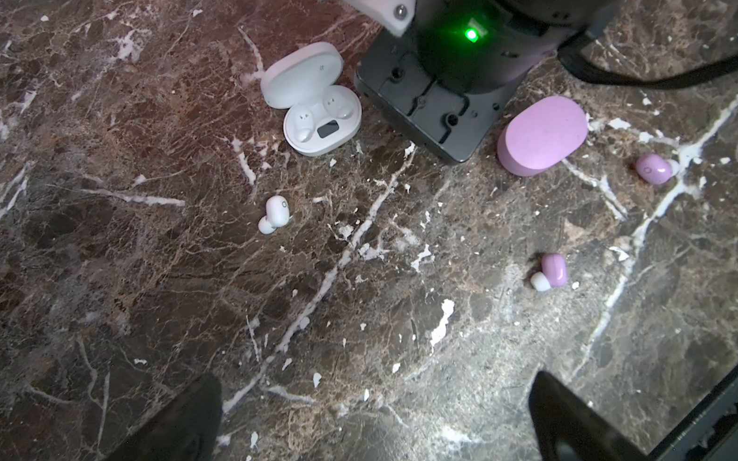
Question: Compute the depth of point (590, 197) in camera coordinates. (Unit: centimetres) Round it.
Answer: 23 centimetres

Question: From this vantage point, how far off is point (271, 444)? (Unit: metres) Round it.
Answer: 0.22 metres

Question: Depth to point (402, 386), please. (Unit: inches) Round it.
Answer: 9 inches

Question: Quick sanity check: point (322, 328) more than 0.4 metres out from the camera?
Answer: no

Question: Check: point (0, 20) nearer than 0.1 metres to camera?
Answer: no

